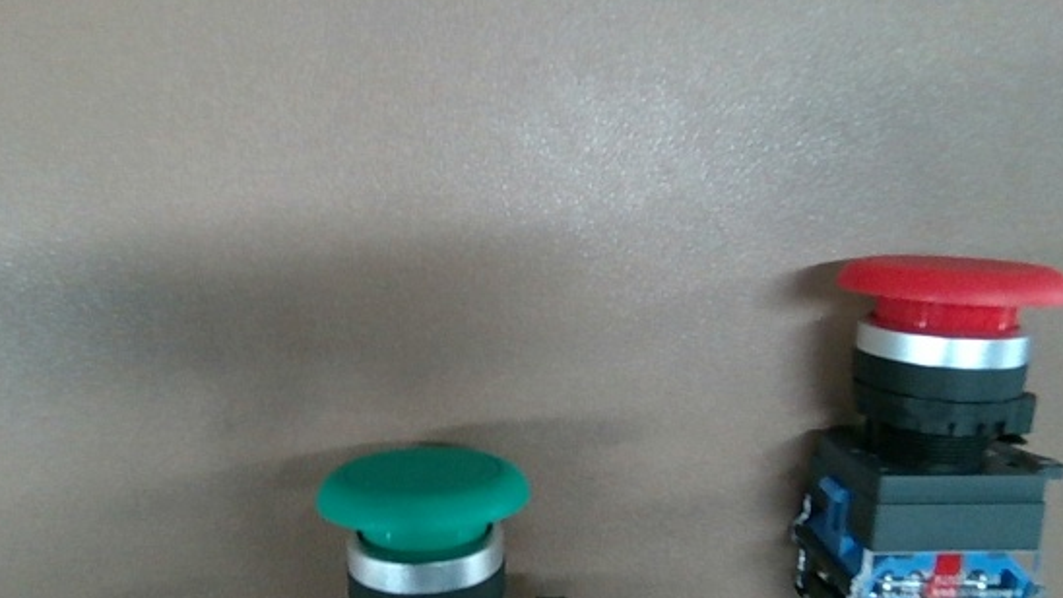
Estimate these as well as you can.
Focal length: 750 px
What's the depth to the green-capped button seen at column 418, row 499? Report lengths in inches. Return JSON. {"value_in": 5.1}
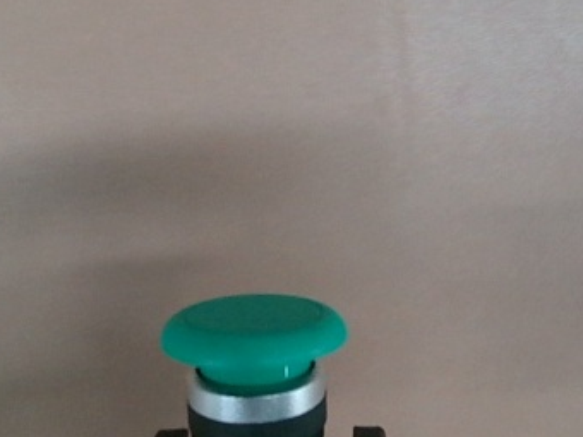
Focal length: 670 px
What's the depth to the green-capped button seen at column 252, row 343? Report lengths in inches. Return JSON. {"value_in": 5.2}
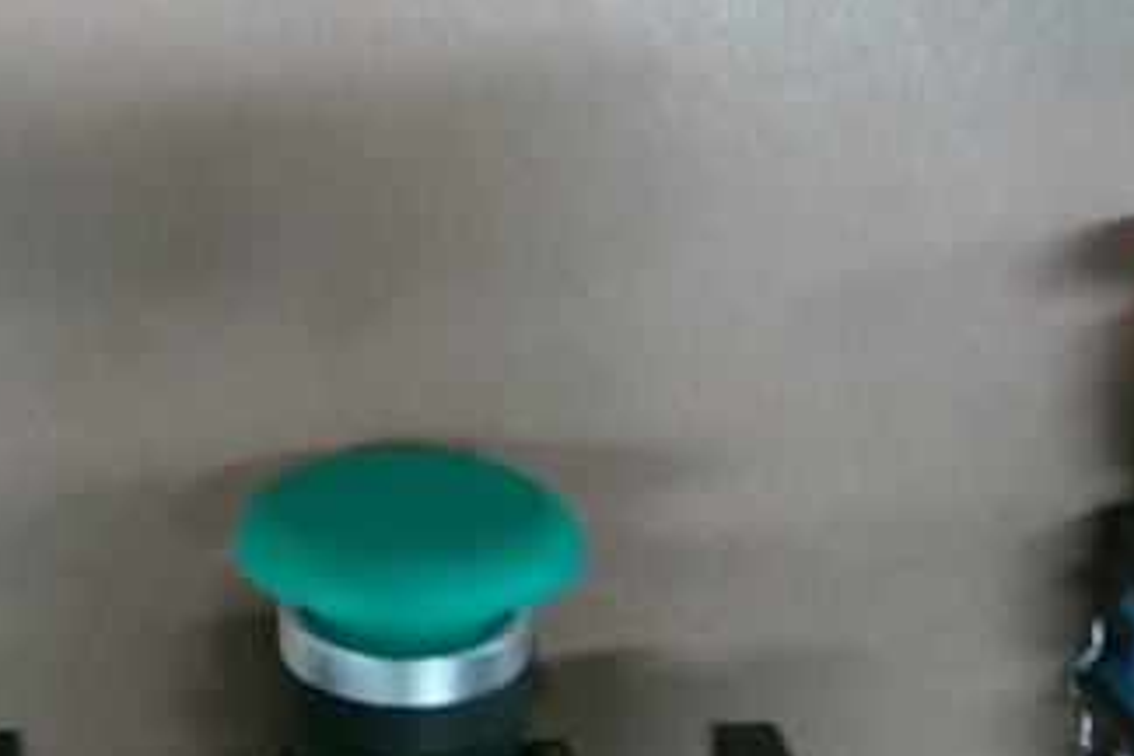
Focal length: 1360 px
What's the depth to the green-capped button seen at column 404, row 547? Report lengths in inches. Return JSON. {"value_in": 5.6}
